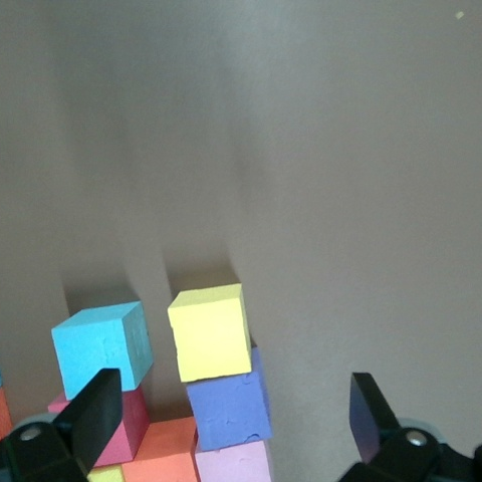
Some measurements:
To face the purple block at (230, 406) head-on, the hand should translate 2 centimetres left and 8 centimetres down.
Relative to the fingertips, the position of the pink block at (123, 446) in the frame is lower.
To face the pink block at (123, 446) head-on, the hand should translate 11 centimetres left and 12 centimetres down.
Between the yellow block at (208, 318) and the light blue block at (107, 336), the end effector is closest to the yellow block.
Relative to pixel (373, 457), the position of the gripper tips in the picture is higher.
